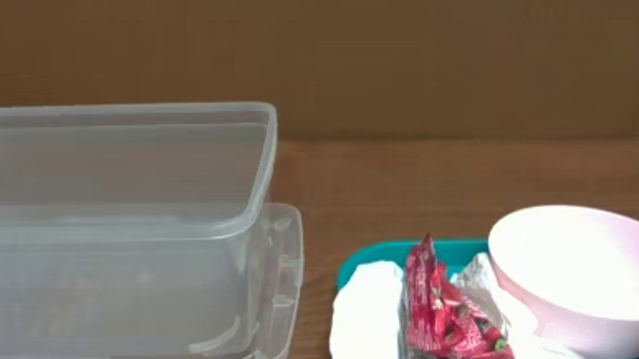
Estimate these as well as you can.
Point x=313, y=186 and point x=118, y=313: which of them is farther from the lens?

point x=313, y=186

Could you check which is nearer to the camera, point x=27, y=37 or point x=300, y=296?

point x=300, y=296

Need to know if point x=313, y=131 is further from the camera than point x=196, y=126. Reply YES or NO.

YES

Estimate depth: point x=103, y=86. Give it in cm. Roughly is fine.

62

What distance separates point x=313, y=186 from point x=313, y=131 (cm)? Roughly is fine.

12

